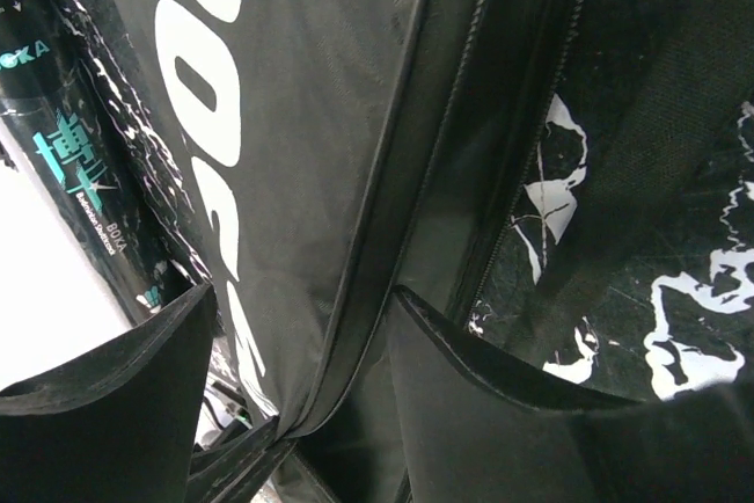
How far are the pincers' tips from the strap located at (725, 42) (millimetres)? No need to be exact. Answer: I estimate 113mm.
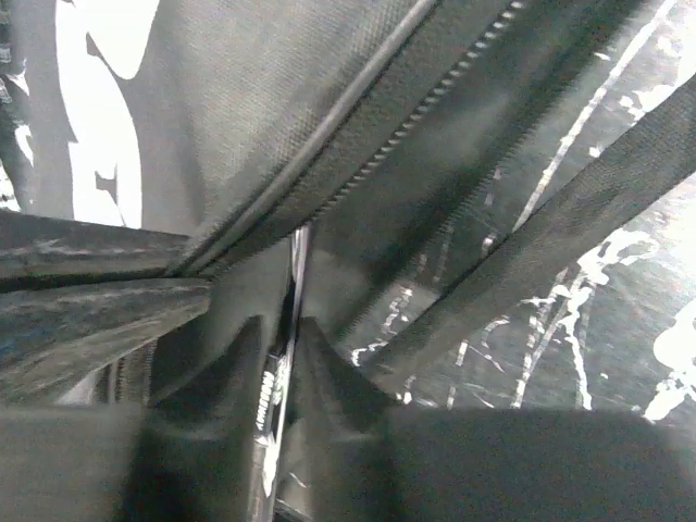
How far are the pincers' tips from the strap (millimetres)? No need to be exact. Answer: I estimate 119mm.
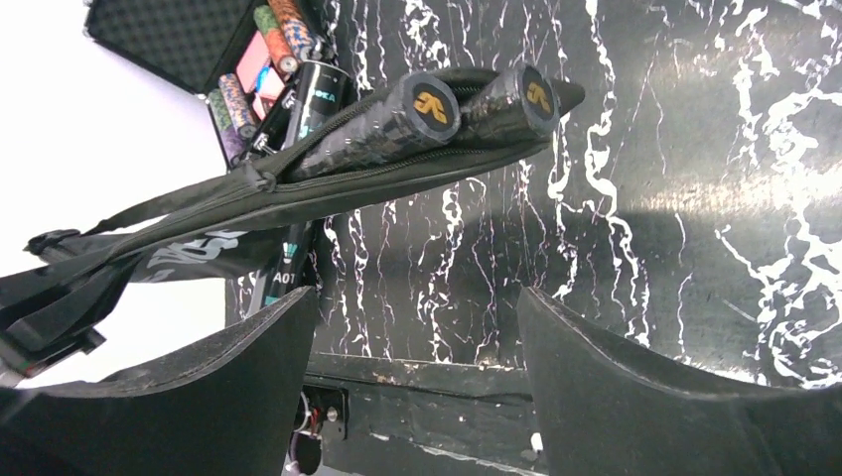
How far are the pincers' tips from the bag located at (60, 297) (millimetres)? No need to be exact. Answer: I estimate 324mm.
